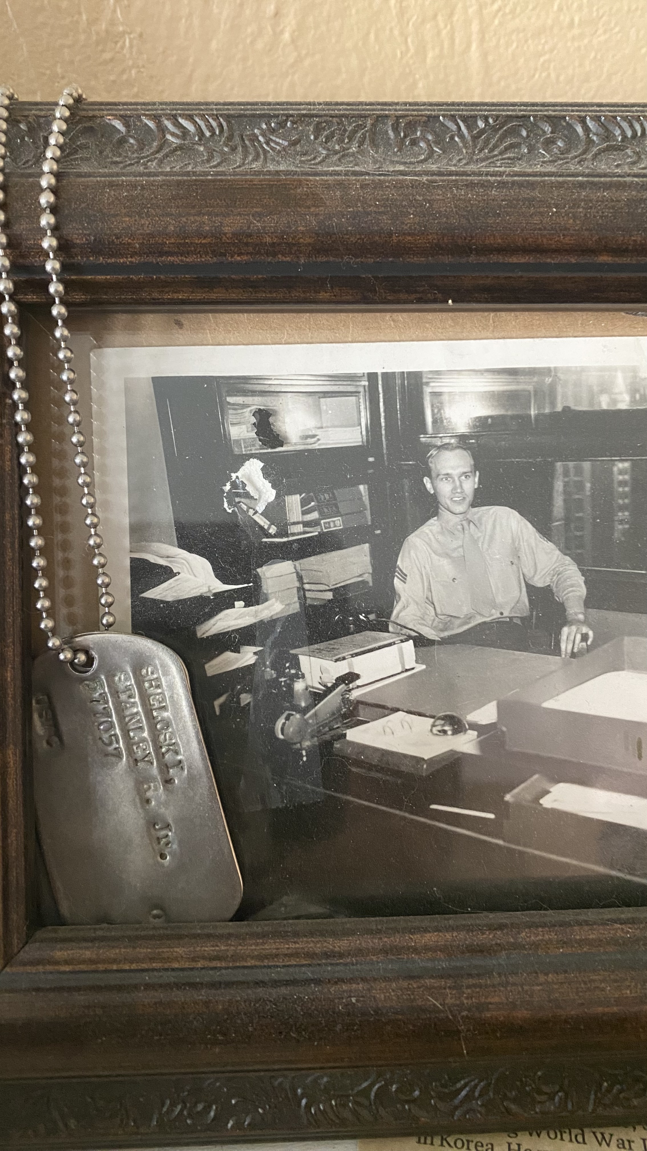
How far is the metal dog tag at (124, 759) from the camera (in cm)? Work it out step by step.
Endpoints: (84, 633), (155, 920)
Real size ≈ 5.1 cm
Size in the image = √((155 - 84)² + (920 - 633)²) = 296 px
Focal length ≈ 790 px
Distance = focal length · real size / size in the image = 790 · 5.1 / 296 = 13.6 cm
